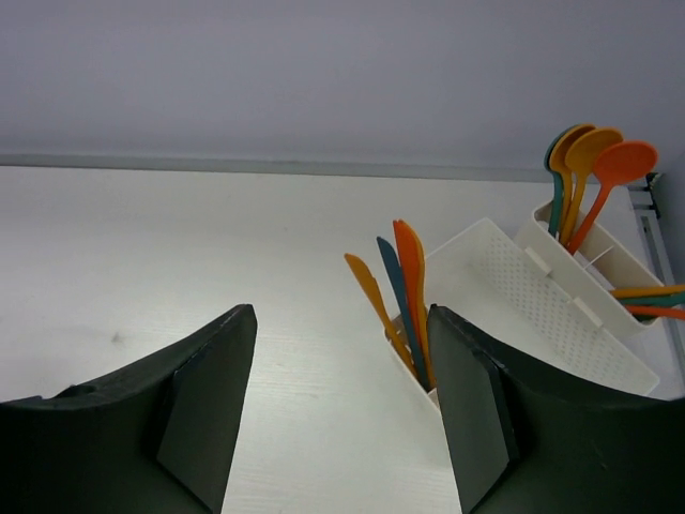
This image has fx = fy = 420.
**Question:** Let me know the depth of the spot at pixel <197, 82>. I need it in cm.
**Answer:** 52.4 cm

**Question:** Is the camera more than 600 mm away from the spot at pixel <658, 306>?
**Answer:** No

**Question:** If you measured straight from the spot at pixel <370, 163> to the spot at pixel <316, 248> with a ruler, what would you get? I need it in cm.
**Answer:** 16.2 cm

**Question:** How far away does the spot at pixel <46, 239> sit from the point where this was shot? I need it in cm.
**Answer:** 58.2 cm

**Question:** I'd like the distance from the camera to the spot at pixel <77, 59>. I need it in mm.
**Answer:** 514 mm

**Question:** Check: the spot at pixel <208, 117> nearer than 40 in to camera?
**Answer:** Yes

